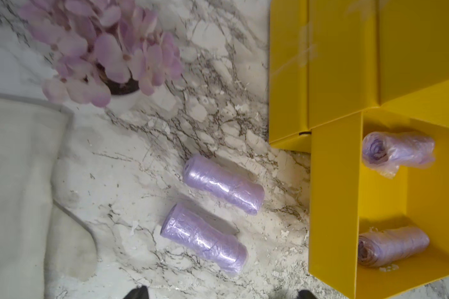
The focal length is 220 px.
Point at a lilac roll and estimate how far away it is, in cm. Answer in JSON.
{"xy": [186, 229], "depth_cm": 22.6}
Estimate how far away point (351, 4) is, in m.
0.19
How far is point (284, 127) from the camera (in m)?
0.27
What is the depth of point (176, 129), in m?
0.26
